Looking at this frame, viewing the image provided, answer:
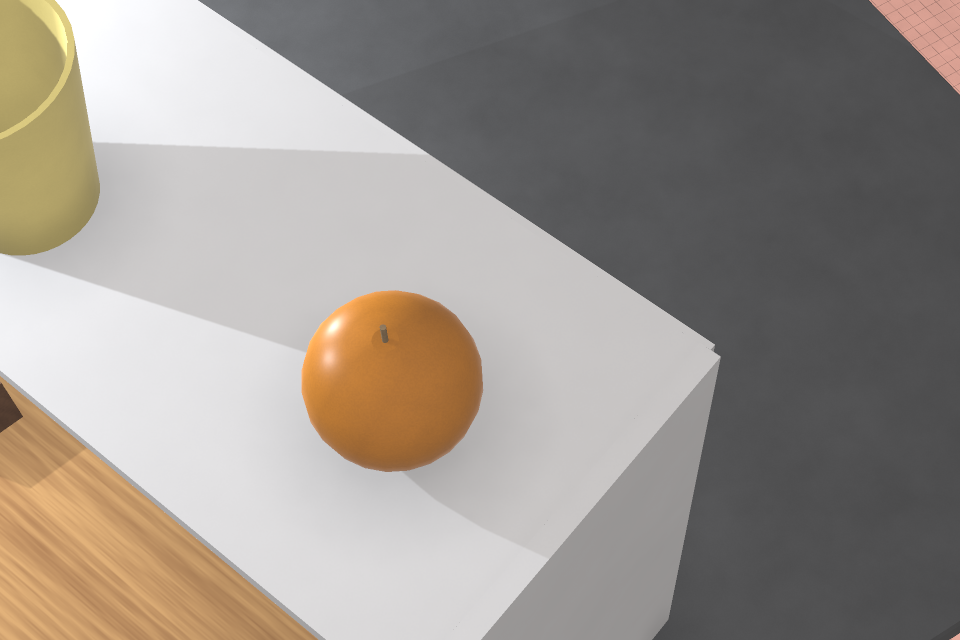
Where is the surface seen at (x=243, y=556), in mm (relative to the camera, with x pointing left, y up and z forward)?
(96, -96, 646)

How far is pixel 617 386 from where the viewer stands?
0.678 meters

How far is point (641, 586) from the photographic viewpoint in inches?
33.06

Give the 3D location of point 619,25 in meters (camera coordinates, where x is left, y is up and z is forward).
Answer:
(-0.106, 0.223, 1.208)

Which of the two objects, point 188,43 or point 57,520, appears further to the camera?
point 57,520

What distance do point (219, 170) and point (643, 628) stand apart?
0.374m

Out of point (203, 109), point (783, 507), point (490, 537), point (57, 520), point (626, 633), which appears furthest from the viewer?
point (783, 507)

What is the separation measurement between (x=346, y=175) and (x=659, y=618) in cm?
36.3

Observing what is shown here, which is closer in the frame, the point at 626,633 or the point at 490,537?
the point at 490,537

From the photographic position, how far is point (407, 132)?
1.166m

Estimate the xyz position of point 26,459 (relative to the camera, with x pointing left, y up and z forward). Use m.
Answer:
(0.241, -0.074, 0.849)

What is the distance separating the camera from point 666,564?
33.97 inches

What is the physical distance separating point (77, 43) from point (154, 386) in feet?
0.651

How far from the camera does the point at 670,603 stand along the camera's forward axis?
0.948 m

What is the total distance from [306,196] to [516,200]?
41.5cm

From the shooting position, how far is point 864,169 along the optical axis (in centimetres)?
113.5

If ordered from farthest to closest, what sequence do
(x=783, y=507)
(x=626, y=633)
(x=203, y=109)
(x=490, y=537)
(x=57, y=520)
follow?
(x=783, y=507) → (x=626, y=633) → (x=57, y=520) → (x=203, y=109) → (x=490, y=537)

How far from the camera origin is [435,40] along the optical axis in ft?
3.962

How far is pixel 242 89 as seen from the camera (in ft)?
2.507

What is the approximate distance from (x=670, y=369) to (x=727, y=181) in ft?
1.569

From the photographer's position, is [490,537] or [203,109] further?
[203,109]

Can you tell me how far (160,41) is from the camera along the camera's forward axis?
781mm

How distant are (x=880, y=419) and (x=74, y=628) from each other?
52.8cm
